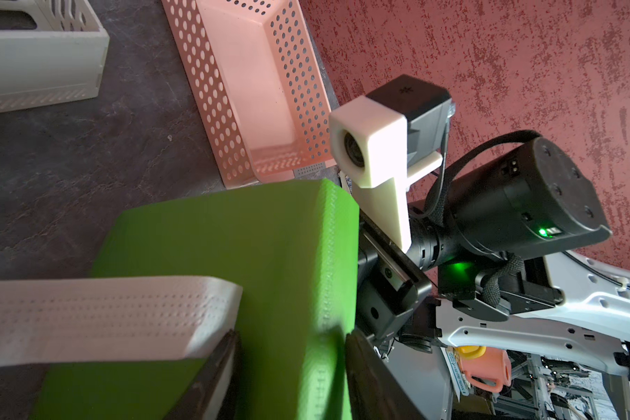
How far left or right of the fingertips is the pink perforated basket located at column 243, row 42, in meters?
0.085 left
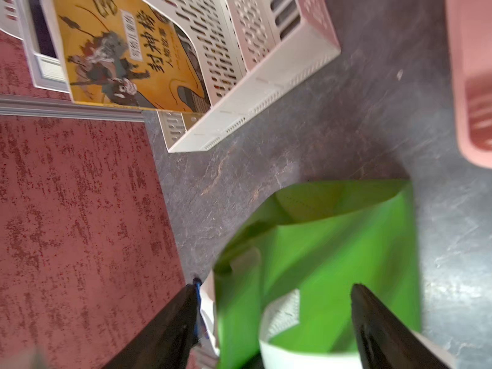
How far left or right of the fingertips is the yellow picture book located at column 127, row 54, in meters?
0.170 left
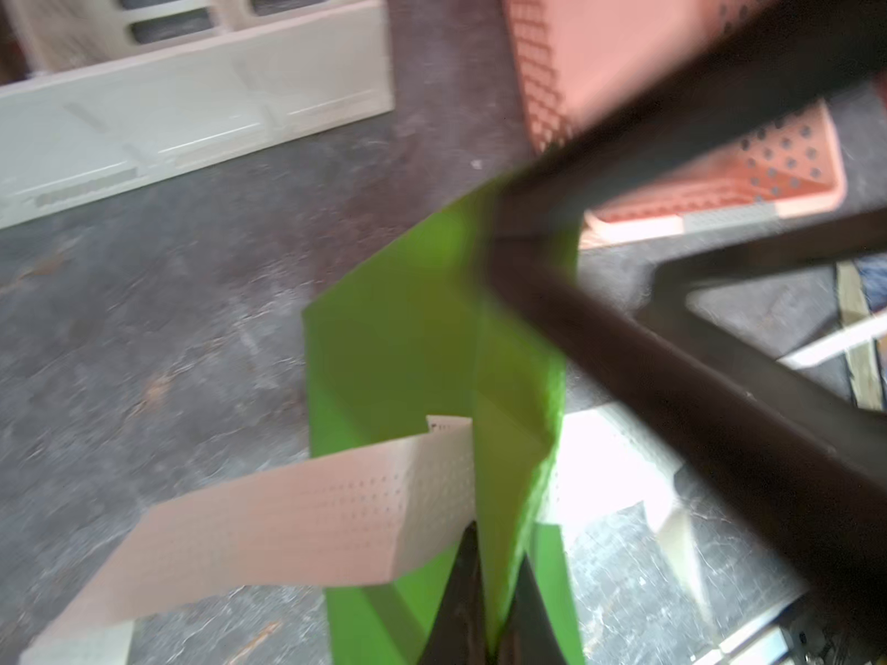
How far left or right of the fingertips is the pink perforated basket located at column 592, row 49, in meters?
0.090 right
